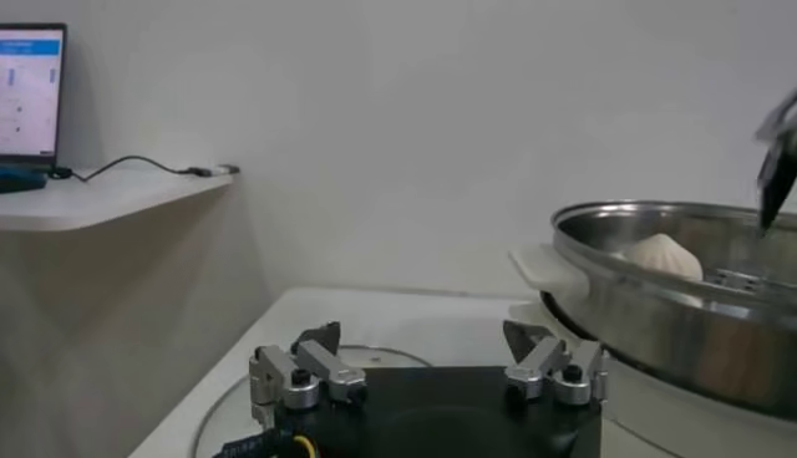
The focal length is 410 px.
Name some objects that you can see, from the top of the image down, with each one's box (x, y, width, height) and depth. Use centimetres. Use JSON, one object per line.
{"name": "white wall shelf", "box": [0, 169, 233, 62], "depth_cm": 45.7}
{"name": "stainless steel steamer pot", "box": [511, 202, 286, 217], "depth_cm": 23.5}
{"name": "white steamed bun", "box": [623, 234, 81, 47], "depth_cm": 39.8}
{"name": "white electric cooker base", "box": [130, 289, 667, 169], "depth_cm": 61.7}

